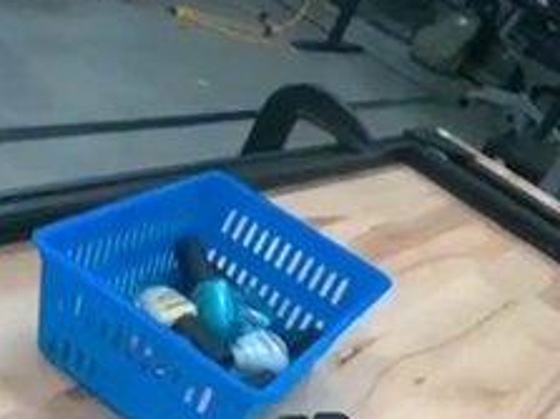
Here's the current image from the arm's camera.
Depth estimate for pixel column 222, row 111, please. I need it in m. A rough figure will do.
Pixel column 222, row 111 sits about 3.57 meters away.
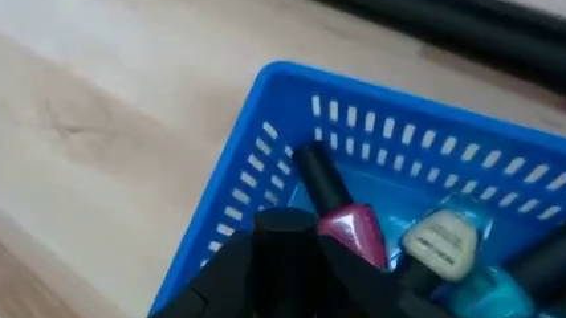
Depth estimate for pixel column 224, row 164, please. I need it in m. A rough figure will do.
Pixel column 224, row 164 sits about 0.15 meters away.
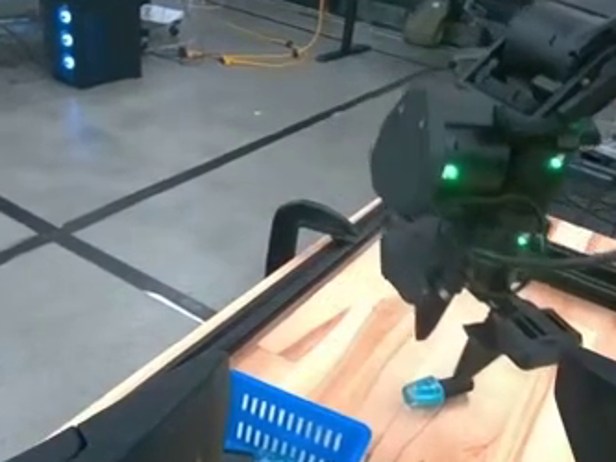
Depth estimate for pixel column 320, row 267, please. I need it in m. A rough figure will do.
Pixel column 320, row 267 sits about 0.64 meters away.
